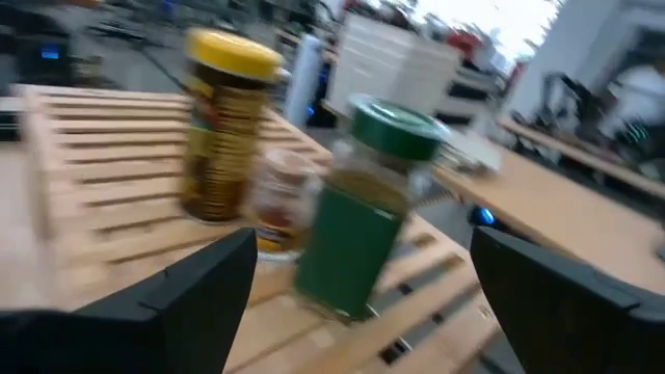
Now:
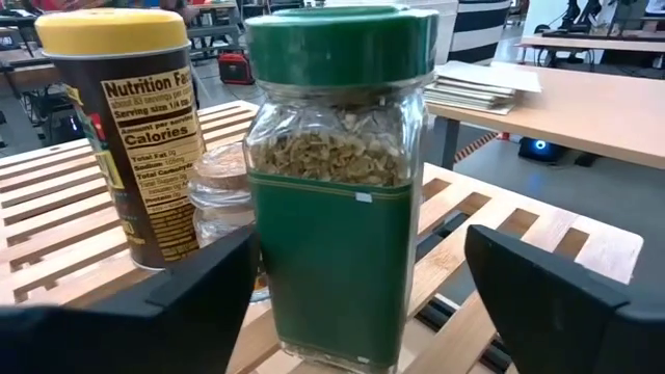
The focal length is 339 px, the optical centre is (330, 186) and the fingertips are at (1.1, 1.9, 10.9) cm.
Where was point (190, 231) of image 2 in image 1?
[232, 199]
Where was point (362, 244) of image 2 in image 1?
[368, 238]
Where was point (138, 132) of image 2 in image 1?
[228, 123]
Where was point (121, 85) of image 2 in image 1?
[235, 92]
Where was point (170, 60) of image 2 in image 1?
[265, 85]
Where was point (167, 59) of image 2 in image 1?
[262, 84]
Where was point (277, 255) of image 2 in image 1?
[318, 232]
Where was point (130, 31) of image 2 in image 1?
[252, 62]
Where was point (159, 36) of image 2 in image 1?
[264, 71]
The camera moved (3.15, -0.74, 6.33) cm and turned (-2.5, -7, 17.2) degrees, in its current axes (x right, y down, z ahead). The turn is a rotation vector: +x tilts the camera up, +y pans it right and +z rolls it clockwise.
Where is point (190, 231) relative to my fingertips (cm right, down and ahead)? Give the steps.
Same point in image 1: (232, 199)
Lens distortion: small
Without the rotation = (232, 199) rotated by (2.5, 7, -17.2) degrees = (281, 206)
Parallax in x = 281 - 190 = 91 px
Pixels from centre = 281 - 330 = -49 px
Depth = (focal length * move right - pixels from centre * move ahead) / parallax = (339 * 3.15 - (-49) * 6.33) / 91 = (1067.85 - (-310.17)) / 91 = 1378.02 / 91 = 15.1 cm
Right of the camera = (x - centre x) * depth / focal length = (190 - 330) * 15.1 / 339 = -6.2 cm
Down from the camera = (y - centre y) * depth / focal length = (231 - 186) * 15.1 / 339 = 2.0 cm
Offset = (right, down, depth) - fingertips = (-6.2, 2.0, 15.1) - (1.1, 1.9, 10.9) = (-7.3, 0.1, 4.2) cm
Between the fingers? no
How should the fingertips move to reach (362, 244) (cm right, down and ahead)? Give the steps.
Same point in image 1: (368, 238)
Lens distortion: small
Without the rotation = (368, 238) rotated by (2.5, 7, -17.2) degrees = (422, 204)
Parallax in x = 422 - 362 = 60 px
Pixels from centre = 422 - 330 = 92 px
Depth = (focal length * move right - pixels from centre * move ahead) / parallax = (339 * 3.15 - 92 * 6.33) / 60 = (1067.85 - 582.36) / 60 = 485.49 / 60 = 8.1 cm
Right of the camera = (x - centre x) * depth / focal length = (362 - 330) * 8.1 / 339 = 0.8 cm
Down from the camera = (y - centre y) * depth / focal length = (244 - 186) * 8.1 / 339 = 1.4 cm
Offset = (right, down, depth) - fingertips = (0.8, 1.4, 8.1) - (1.1, 1.9, 10.9) = (-0.3, -0.5, -2.8) cm
Between the fingers? maybe
